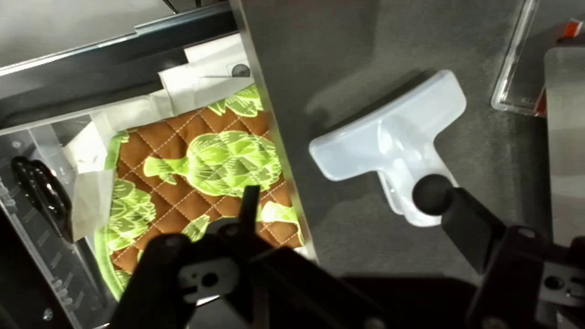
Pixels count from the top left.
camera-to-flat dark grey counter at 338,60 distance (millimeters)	182
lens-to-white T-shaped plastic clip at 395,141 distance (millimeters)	176
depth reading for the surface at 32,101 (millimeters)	255
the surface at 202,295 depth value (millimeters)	113
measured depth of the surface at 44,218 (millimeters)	284
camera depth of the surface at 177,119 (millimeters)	249
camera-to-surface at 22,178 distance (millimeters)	266
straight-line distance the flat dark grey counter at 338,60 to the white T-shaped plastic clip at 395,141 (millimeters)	54
